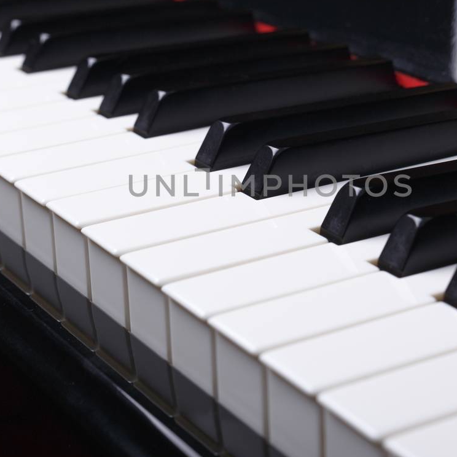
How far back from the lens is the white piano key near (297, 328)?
0.375 meters.
